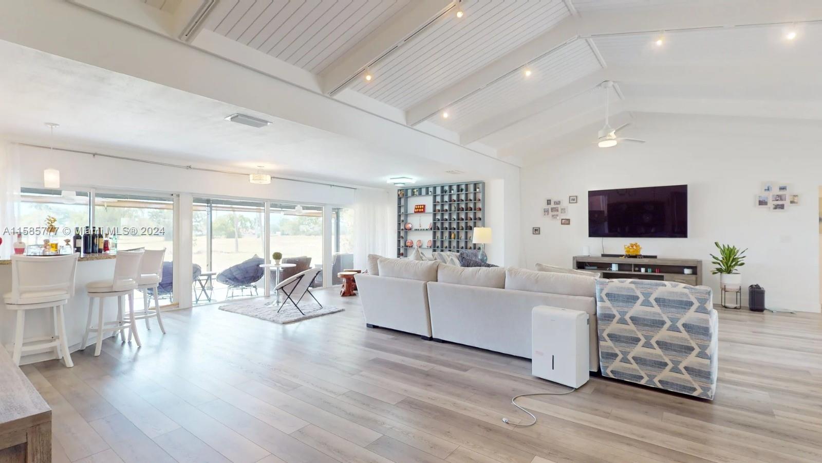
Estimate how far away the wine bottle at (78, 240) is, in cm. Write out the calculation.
Edge pixels: (77, 227), (77, 252)
Physical size: about 28.2 cm
Apparent size = 252 - 227 = 25 px
Focal length: about 390 px
Depth = focal length * physical size / apparent size = 390 * 28.2 / 25 = 439.9 cm
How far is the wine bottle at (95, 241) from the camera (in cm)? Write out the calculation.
Edge pixels: (95, 226), (95, 253)
Physical size: about 30.8 cm
Apparent size = 253 - 226 = 27 px
Depth = focal length * physical size / apparent size = 390 * 30.8 / 27 = 444.9 cm
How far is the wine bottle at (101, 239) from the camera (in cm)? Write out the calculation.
Edge pixels: (101, 226), (100, 253)
Physical size: about 30.0 cm
Apparent size = sqrt((101 - 100)^2 + (253 - 226)^2) = 27 px
Depth = focal length * physical size / apparent size = 390 * 30.0 / 27 = 433.3 cm
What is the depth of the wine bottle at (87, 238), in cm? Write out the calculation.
Edge pixels: (87, 226), (87, 254)
Physical size: about 31.3 cm
Apparent size = 254 - 226 = 28 px
Depth = focal length * physical size / apparent size = 390 * 31.3 / 28 = 436.0 cm
